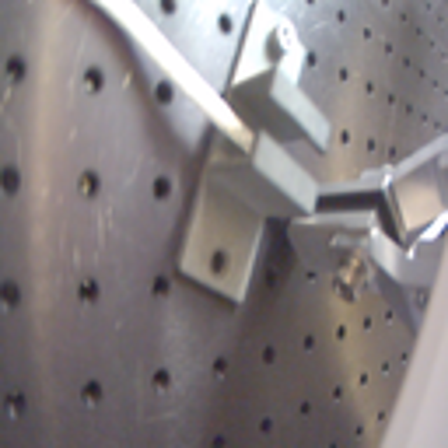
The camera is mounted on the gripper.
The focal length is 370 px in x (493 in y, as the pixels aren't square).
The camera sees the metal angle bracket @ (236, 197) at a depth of 12.8 cm.
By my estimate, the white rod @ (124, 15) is 10.0 cm from the camera.
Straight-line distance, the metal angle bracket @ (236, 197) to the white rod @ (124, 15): 5.9 cm.
